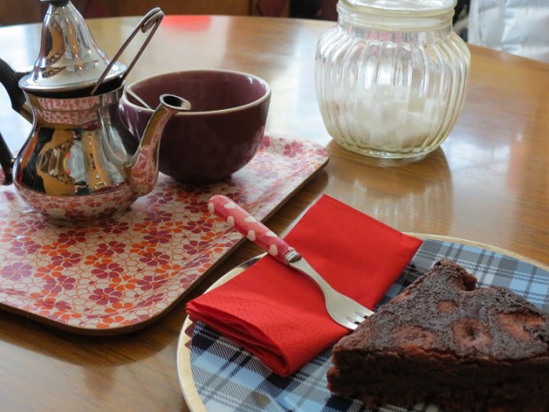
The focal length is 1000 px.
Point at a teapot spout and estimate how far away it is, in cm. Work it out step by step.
Position in the image: (152, 144)
Endpoints: (134, 193), (173, 95)
Size in the image = sqrt((173 - 134)**2 + (193 - 95)**2) = 105 px
Physical size ~ 8.4 cm
Distance from the camera = focal length * physical size / size in the image = 1000 * 8.4 / 105 = 80.0 cm
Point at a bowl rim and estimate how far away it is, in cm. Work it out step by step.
Position in the image: (200, 113)
Endpoints: (120, 97), (269, 90)
Size in the image = sqrt((269 - 120)**2 + (97 - 90)**2) = 149 px
Physical size ~ 12.9 cm
Distance from the camera = focal length * physical size / size in the image = 1000 * 12.9 / 149 = 86.6 cm
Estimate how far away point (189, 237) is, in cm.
80.7
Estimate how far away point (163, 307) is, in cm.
70.5
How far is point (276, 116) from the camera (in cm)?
105.2
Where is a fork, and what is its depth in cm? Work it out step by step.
Position in the image: (288, 257)
Endpoints: (213, 197), (360, 321)
Size in the image = sqrt((360 - 213)**2 + (321 - 197)**2) = 192 px
Physical size ~ 14.1 cm
Distance from the camera = focal length * physical size / size in the image = 1000 * 14.1 / 192 = 73.4 cm
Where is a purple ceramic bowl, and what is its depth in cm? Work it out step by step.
Position in the image: (206, 121)
Endpoints: (125, 118), (265, 123)
Size in the image = sqrt((265 - 125)**2 + (123 - 118)**2) = 140 px
Physical size ~ 12.0 cm
Distance from the camera = focal length * physical size / size in the image = 1000 * 12.0 / 140 = 85.7 cm
